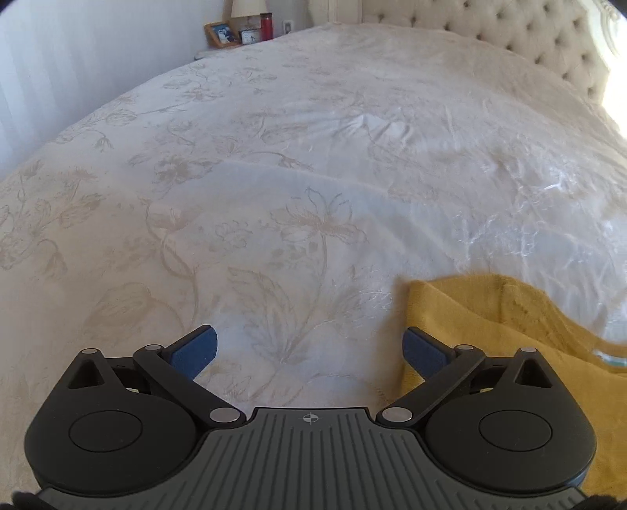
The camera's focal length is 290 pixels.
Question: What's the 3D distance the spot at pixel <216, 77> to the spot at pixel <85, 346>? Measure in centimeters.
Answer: 55.3 centimeters

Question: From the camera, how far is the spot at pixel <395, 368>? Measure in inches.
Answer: 6.3 inches

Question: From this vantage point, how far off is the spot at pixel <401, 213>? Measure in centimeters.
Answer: 23.4 centimeters

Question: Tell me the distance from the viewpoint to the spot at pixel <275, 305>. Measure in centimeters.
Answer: 18.1 centimeters

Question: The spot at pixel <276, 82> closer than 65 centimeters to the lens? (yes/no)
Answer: Yes

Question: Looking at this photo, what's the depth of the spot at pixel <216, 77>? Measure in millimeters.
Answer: 489 millimeters

